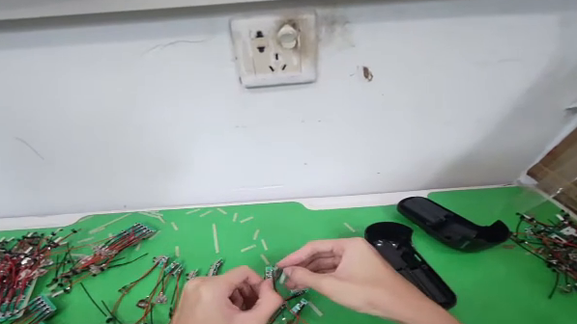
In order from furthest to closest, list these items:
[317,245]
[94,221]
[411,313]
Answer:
[94,221], [317,245], [411,313]

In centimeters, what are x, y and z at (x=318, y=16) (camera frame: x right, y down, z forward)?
(2.8, -18.5, 35.0)

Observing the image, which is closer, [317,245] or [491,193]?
[317,245]

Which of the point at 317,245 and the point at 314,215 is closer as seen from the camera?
the point at 317,245

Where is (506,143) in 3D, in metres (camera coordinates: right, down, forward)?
(0.326, -0.032, 0.492)

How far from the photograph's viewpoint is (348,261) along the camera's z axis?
254 millimetres

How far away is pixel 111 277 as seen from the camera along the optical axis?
0.338 m

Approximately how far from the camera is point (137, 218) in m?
0.447

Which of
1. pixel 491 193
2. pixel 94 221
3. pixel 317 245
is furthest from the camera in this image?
pixel 491 193

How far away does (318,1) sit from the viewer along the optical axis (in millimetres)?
337

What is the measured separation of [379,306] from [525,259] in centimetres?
25.9

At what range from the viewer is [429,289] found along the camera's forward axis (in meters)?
0.296

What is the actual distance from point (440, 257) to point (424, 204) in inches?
3.89

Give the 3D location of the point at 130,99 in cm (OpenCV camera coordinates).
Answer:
(-19.0, -9.6, 38.4)

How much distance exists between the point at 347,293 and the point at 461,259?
0.219 meters

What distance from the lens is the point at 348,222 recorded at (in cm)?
43.6

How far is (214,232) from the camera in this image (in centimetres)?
41.3

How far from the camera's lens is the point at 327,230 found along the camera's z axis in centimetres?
42.1

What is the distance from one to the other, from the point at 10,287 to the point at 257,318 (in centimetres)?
32.1

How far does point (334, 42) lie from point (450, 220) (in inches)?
12.75

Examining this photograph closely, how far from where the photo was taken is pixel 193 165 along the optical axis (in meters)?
0.446

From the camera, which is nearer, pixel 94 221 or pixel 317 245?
pixel 317 245

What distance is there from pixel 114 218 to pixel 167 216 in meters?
0.084
